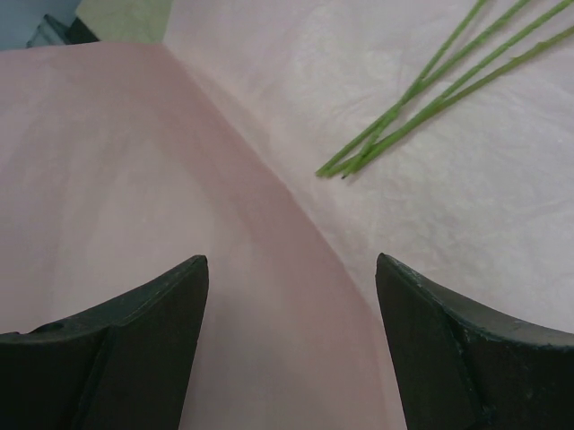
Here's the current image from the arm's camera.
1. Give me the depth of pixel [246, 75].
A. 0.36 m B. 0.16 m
A.
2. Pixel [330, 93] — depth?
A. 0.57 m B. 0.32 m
B.
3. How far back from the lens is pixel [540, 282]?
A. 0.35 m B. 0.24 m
B.
